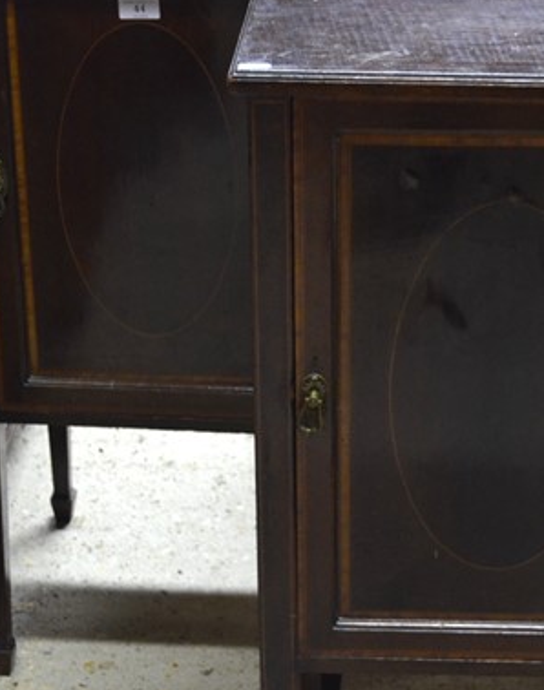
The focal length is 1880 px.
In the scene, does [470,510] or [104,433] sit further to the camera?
[104,433]

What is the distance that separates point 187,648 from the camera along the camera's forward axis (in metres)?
2.31

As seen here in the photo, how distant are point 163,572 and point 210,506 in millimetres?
171

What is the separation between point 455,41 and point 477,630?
52 cm

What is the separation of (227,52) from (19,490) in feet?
3.01

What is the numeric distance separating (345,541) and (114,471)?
1.10 m

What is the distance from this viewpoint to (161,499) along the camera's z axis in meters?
2.62

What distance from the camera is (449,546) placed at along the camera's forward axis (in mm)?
1628

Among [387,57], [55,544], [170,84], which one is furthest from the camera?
[55,544]

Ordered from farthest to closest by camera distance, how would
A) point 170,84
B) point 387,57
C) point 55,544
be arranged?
point 55,544
point 170,84
point 387,57

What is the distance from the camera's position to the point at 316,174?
147 centimetres

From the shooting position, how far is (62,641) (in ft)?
7.62

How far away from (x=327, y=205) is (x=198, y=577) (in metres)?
1.05

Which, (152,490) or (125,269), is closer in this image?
(125,269)

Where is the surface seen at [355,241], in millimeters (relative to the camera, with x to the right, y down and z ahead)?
(66, -82, 1507)

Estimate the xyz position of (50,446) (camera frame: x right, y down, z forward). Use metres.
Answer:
(-0.30, 0.14, 2.54)

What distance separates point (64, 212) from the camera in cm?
201

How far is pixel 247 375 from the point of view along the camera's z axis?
6.77ft

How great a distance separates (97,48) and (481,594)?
27.6 inches

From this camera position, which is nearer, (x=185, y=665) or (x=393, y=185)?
(x=393, y=185)

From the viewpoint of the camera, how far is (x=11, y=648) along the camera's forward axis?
2265 millimetres

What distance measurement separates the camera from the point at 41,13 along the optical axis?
193 cm

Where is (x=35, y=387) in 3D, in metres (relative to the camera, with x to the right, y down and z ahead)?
(-0.26, 0.05, 2.09)
